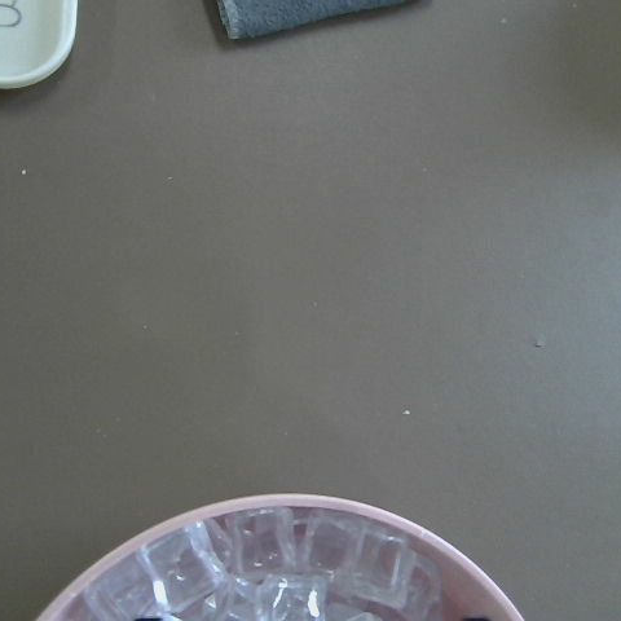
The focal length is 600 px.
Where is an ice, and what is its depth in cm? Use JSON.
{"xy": [289, 598], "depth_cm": 21.7}
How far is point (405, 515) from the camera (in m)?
0.294
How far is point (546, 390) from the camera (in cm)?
31.1
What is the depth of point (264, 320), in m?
0.295
